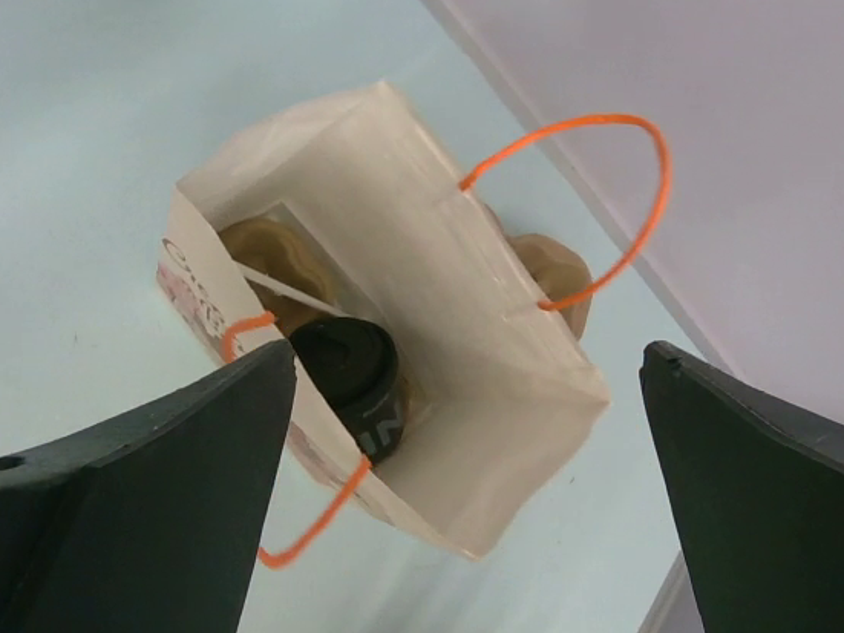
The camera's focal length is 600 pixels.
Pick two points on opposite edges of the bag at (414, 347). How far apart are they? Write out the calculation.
True size: about 22.5 cm
Edge pixels: (242, 134), (532, 493)
Size in the image = sqrt((532 - 242)^2 + (493 - 134)^2) = 461 px
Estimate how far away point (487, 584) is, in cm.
56.1
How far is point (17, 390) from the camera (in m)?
0.414
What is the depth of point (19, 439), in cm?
41.0
